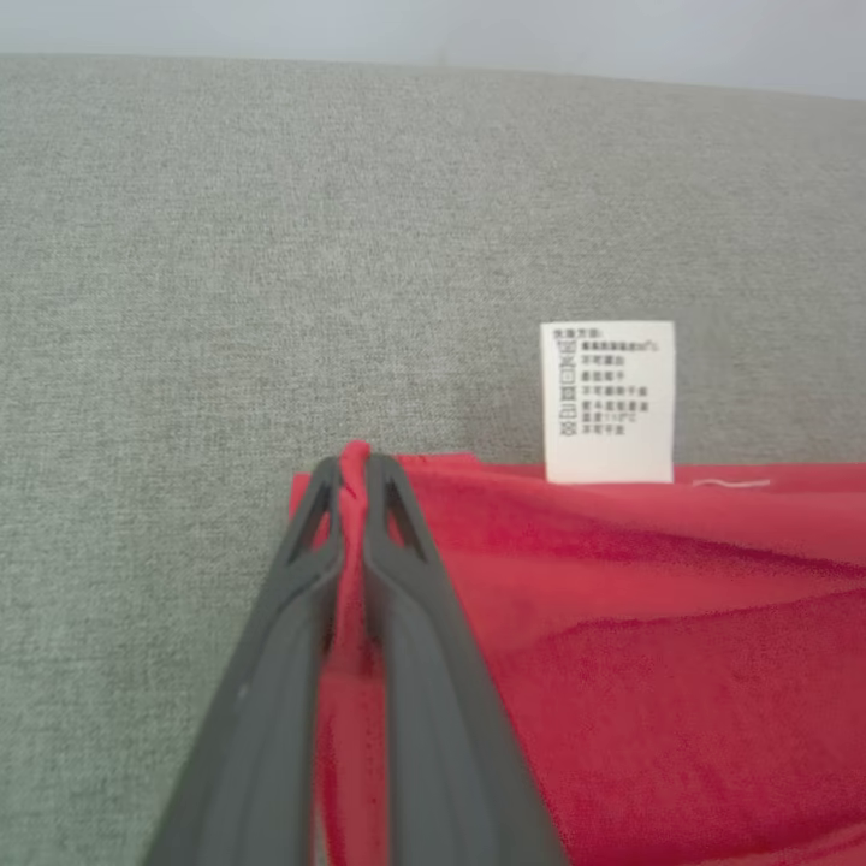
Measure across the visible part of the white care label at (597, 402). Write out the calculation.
Actual span ≈ 2.8 cm
Endpoints: (544, 403), (673, 401)
Span in the image = sqrt((673 - 544)^2 + (403 - 401)^2) = 129 px
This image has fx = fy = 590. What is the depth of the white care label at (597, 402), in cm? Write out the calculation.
Depth = focal length * actual span / span in the image = 590 * 2.8 / 129 = 12.8 cm
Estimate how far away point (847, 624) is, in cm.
13.7
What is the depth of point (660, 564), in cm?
13.8
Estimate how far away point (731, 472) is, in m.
0.154
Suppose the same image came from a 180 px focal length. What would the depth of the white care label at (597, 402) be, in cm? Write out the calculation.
Depth = focal length * actual span / span in the image = 180 * 2.8 / 129 = 3.9 cm
